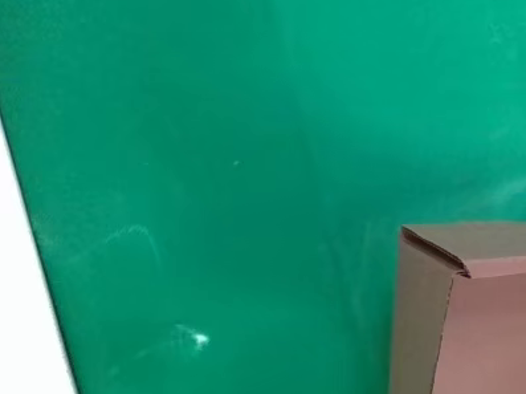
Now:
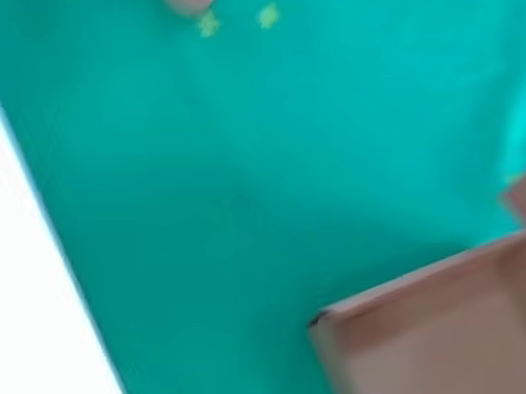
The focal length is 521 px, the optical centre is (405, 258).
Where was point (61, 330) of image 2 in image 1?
out of view
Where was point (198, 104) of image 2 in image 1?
out of view
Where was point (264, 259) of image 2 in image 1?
[266, 114]
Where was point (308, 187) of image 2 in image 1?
[348, 30]
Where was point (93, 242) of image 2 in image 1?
[16, 10]
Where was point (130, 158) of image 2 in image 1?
out of view
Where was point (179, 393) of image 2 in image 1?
[111, 270]
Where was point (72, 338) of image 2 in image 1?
out of view
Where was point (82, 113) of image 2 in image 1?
out of view
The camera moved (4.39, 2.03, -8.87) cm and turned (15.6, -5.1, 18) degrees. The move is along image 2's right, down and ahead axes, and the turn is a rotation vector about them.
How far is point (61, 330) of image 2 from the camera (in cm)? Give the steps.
In image 1: out of view, so can't triangulate
Estimated depth: about 29.7 cm
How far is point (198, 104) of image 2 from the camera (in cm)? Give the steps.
In image 1: out of view, so can't triangulate
Estimated depth: about 38.5 cm
